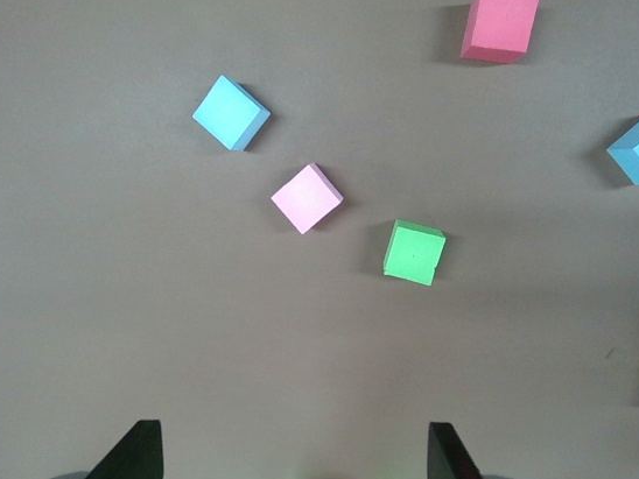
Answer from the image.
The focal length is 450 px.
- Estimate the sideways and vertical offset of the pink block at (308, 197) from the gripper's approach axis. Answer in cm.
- left by 0.8 cm, up by 12.5 cm
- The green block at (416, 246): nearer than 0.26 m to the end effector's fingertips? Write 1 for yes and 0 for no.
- 0
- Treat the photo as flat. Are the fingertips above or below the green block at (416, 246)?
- below
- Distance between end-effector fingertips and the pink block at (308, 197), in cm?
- about 41.1 cm
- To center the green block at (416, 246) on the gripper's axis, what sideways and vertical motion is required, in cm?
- right by 12.2 cm, up by 6.6 cm
